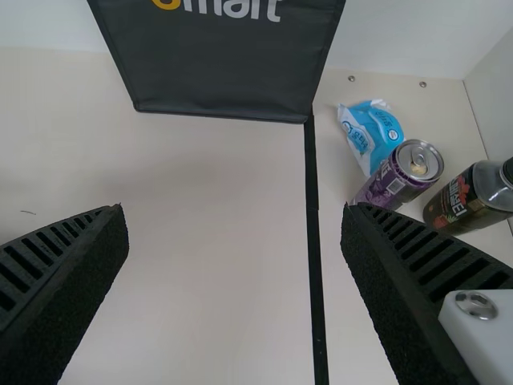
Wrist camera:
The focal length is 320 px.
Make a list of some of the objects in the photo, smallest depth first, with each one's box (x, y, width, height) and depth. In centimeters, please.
purple soda can: [350, 140, 94, 70], 34.0 cm
dark plastic bottle: [423, 158, 90, 77], 36.6 cm
black fabric bag: [88, 0, 257, 124], 42.1 cm
blue white plastic packet: [338, 99, 67, 78], 47.3 cm

